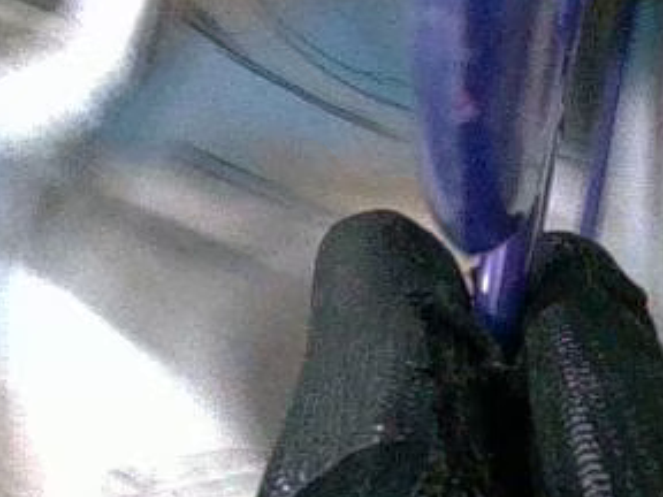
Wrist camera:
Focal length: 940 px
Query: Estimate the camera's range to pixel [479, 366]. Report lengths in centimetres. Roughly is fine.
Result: 7
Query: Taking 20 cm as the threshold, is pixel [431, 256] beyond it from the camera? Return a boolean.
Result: False
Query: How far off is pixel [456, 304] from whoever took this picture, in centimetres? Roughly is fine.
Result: 8
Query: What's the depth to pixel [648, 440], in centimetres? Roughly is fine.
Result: 6
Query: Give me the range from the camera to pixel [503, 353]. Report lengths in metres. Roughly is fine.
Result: 0.08
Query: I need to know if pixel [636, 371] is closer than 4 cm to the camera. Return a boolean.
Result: False
